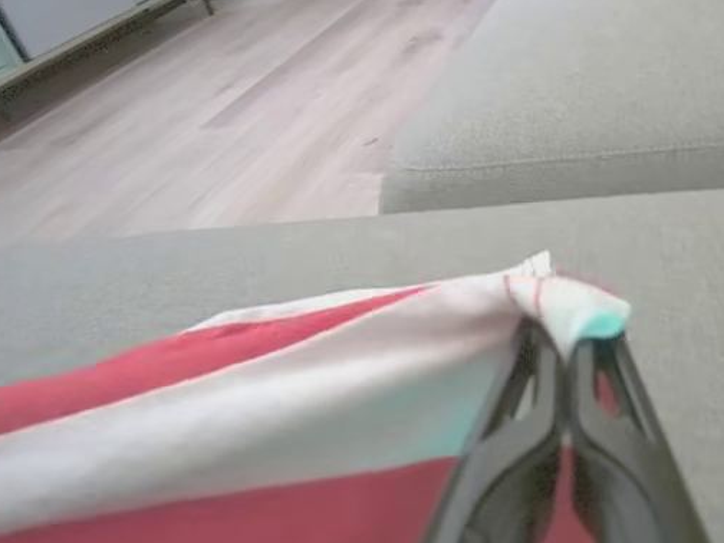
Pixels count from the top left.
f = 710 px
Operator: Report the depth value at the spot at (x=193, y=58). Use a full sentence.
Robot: Measured from the camera, the spot at (x=193, y=58) is 8.8 feet away.
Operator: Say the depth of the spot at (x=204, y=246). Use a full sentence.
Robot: In this image, the depth of the spot at (x=204, y=246) is roughly 1.9 feet.
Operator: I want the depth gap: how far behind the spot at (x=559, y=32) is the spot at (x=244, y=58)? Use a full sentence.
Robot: The spot at (x=244, y=58) is more remote from the camera than the spot at (x=559, y=32) by 5.8 feet.
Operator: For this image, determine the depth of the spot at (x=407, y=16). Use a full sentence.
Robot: Looking through the camera, the spot at (x=407, y=16) is about 7.8 feet away.
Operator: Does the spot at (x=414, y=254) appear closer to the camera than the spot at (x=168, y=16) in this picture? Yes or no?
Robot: Yes.
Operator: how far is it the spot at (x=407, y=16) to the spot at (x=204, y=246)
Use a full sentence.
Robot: A straight line from the spot at (x=407, y=16) to the spot at (x=204, y=246) would be 6.6 feet long.
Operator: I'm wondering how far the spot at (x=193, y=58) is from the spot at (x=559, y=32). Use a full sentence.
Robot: Between the spot at (x=559, y=32) and the spot at (x=193, y=58), the distance is 7.0 feet.
